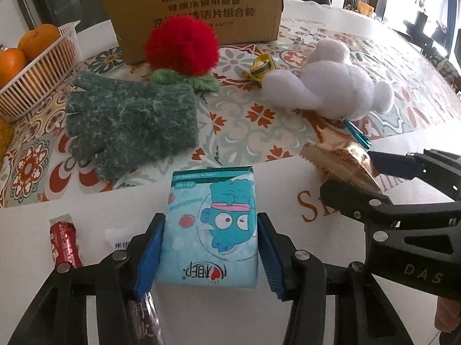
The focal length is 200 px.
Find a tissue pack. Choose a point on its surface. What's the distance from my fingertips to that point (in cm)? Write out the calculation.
Where the fingertips would meet: at (209, 218), depth: about 13.1 cm
Tissue pack: at (209, 244), depth: about 9.5 cm
Forward = object depth - fingertip depth = 9.5 - 13.1 = -3.6 cm
Right of the fingertips: about 0.0 cm
Down from the fingertips: about 0.4 cm
Total distance = sqrt(forward^2 + right^2 + down^2) = sqrt((-3.6)^2 + 0.0^2 + 0.4^2) = 3.6 cm
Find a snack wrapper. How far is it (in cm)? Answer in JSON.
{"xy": [343, 160], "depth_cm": 10.2}
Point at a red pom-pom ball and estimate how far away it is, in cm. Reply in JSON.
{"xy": [184, 45], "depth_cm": 15.7}
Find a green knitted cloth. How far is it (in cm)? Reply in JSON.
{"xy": [124, 124], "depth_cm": 14.9}
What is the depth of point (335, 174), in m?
0.111
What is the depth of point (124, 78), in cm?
23.2
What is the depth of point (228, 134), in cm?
17.0
